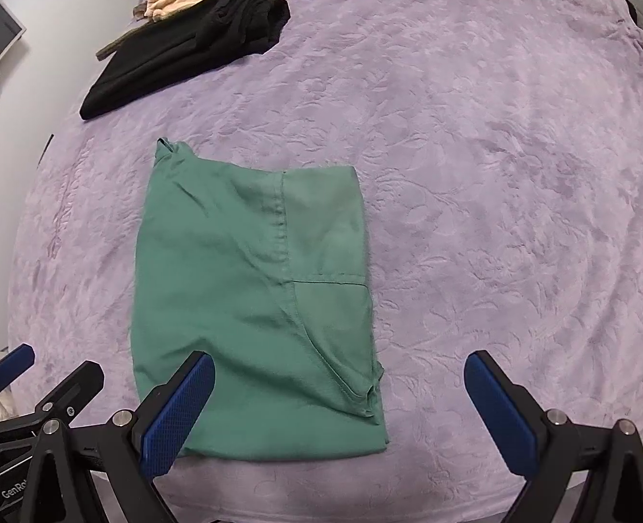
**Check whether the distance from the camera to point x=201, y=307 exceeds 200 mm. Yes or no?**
yes

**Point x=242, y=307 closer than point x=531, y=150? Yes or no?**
yes

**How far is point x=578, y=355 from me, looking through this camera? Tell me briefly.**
Close to 226 mm.

